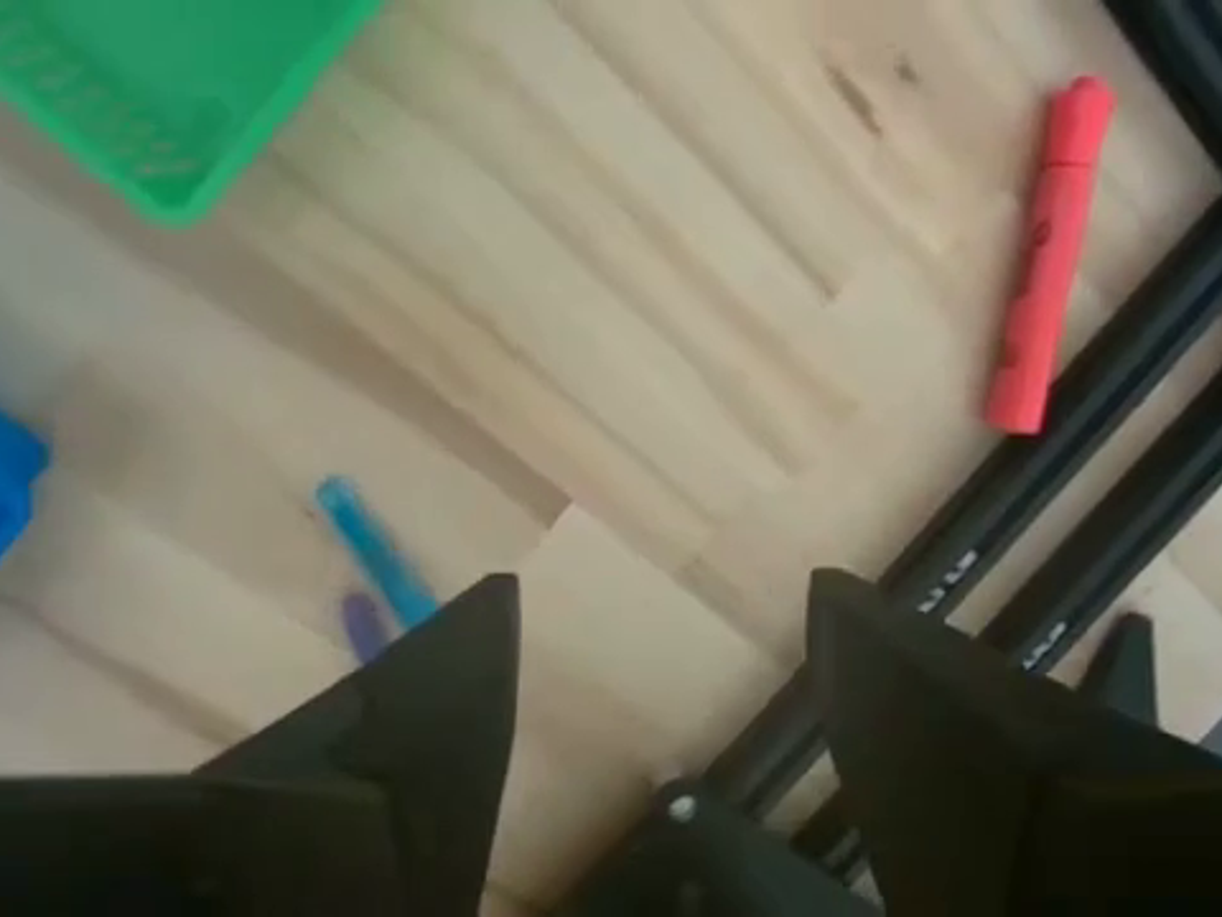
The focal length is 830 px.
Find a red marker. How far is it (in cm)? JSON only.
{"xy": [1042, 253], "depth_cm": 29.1}
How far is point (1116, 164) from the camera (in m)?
0.301
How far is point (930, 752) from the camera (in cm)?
7.5
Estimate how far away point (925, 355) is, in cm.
30.9
